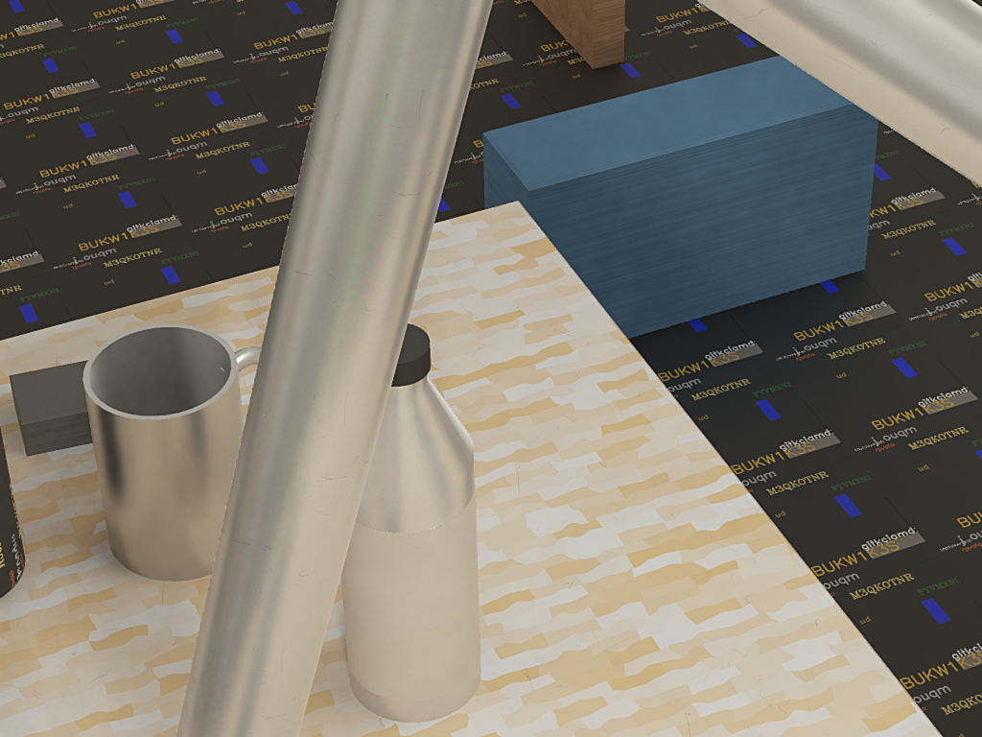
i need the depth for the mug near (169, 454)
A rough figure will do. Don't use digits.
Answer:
One hundred twenty-four centimetres.
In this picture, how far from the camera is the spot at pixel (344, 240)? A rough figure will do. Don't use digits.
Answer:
Seventy-three centimetres.
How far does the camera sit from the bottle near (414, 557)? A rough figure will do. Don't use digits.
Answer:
One hundred fourteen centimetres.
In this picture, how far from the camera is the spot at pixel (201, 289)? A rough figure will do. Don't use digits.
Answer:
One hundred forty-nine centimetres.
